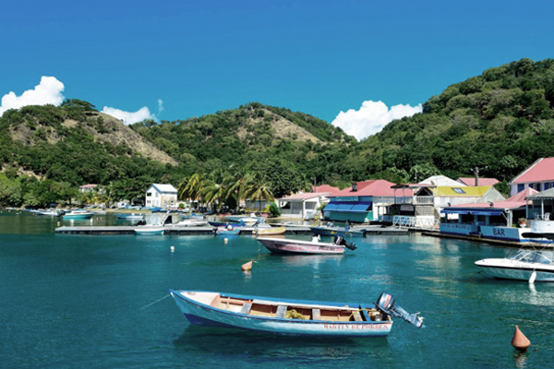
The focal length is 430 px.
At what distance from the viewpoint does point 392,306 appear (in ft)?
62.3

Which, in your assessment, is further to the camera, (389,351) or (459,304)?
(459,304)

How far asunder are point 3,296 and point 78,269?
8.80 metres

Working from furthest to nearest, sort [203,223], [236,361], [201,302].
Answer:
[203,223] > [201,302] > [236,361]

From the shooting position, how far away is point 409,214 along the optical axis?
6881 cm

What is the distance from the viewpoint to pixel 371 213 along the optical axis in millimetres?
75688

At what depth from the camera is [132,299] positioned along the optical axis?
25641 millimetres

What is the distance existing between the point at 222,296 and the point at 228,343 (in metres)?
2.57

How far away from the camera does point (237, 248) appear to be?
48531mm

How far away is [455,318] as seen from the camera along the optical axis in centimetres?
2217

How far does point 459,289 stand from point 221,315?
673 inches

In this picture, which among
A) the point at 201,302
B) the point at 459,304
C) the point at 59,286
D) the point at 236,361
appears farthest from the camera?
the point at 59,286

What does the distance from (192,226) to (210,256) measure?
28415mm

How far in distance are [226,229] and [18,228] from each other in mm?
38398

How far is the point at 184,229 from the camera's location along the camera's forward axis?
64.5 metres

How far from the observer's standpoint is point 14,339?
1886 centimetres

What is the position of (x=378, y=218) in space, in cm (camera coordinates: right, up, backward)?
(1753, -584, -7538)

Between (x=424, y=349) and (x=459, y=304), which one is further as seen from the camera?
(x=459, y=304)

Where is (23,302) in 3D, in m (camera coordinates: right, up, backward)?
(-14.64, -6.80, -25.11)

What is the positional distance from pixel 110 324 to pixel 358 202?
6191 cm

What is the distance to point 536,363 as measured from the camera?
16734mm

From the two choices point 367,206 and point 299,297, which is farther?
point 367,206

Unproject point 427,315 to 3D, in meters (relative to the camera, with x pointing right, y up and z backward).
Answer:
(7.80, -6.84, -22.59)
